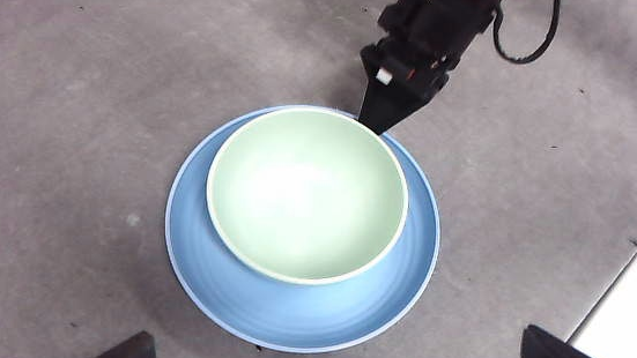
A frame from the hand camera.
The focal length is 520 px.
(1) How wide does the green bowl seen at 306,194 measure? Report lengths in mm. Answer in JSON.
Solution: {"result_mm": 141}
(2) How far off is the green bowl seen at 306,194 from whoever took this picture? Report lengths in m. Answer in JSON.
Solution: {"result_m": 0.408}
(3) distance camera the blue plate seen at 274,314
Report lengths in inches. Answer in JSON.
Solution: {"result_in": 14.2}
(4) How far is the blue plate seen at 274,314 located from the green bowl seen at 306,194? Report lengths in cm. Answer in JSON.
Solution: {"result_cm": 9.9}
